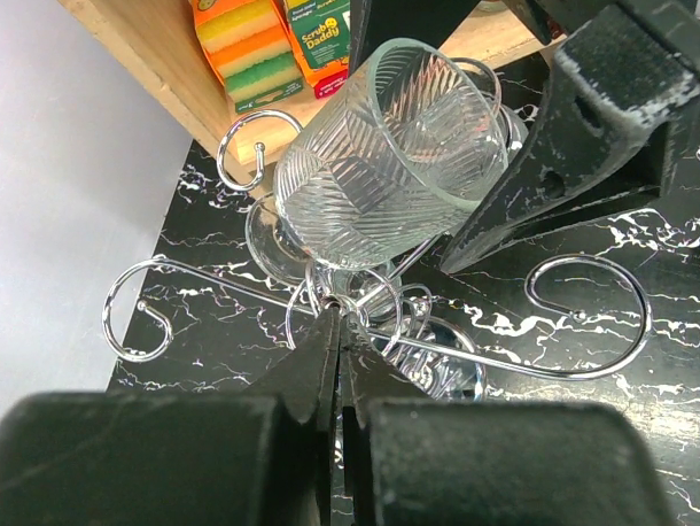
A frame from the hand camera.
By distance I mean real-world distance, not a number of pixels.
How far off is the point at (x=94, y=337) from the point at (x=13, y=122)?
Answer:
approx 0.277 meters
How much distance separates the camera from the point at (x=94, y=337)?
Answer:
It's about 0.586 meters away.
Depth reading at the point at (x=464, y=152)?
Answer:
Its depth is about 0.182 meters.
